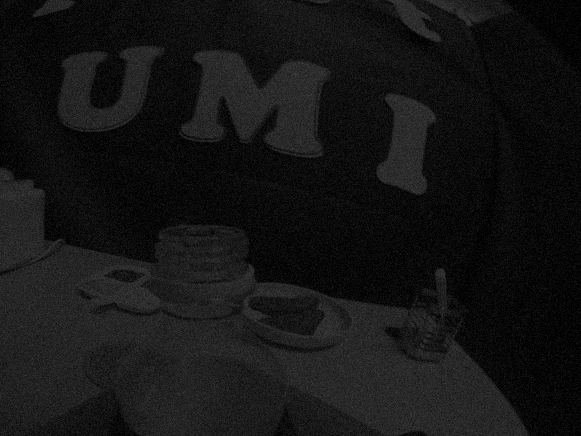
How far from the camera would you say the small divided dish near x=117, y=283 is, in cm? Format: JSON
{"result_cm": 42.8}

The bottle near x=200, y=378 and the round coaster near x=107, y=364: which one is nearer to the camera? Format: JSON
{"result": "bottle"}

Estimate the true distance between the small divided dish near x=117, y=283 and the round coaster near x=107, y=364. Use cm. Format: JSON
{"result_cm": 23.9}

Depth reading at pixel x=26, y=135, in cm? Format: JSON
{"result_cm": 60.6}

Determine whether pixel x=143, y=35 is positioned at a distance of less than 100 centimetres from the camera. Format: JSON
{"result": true}

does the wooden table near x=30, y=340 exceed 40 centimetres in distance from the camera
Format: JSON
{"result": false}

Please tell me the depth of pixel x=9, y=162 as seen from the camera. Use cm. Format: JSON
{"result_cm": 60.2}

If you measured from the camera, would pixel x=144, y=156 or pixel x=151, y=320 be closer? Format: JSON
{"result": "pixel x=151, y=320"}

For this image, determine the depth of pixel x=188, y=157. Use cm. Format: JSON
{"result_cm": 68.2}

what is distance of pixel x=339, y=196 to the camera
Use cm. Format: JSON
{"result_cm": 73.8}

